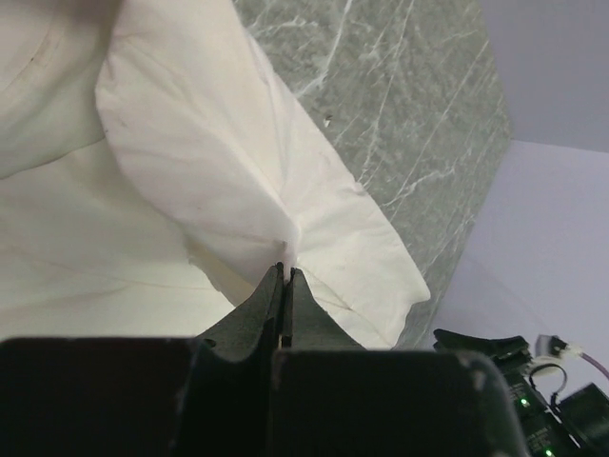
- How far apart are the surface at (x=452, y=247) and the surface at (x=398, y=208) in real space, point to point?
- 29.8 cm
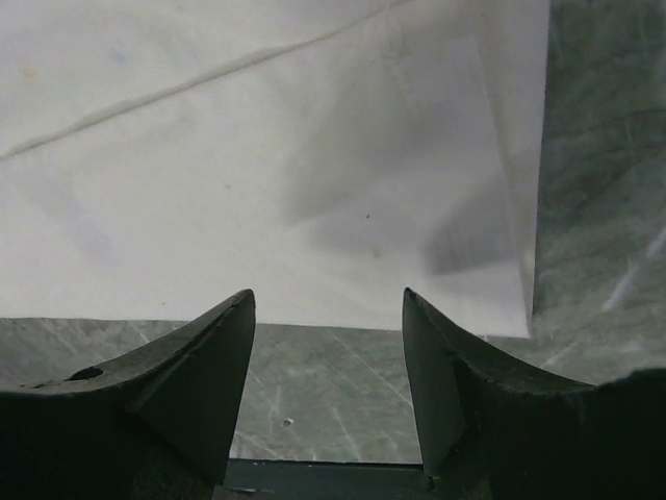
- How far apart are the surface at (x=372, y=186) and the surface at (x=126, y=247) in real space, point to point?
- 14.4 cm
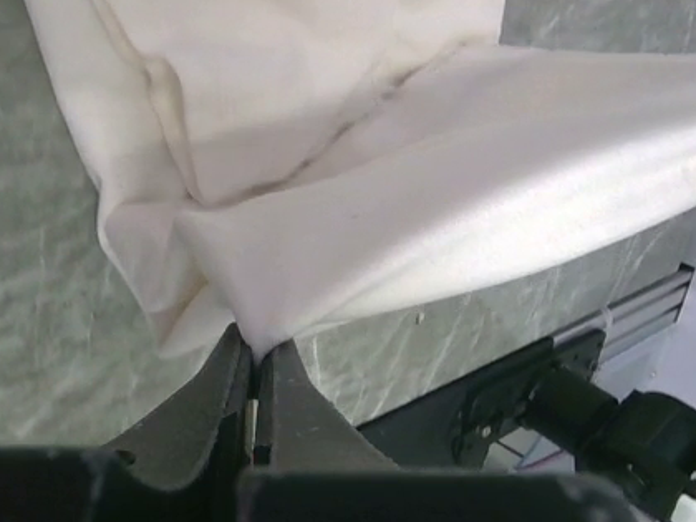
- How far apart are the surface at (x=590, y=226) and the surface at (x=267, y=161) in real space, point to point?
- 14.9 cm
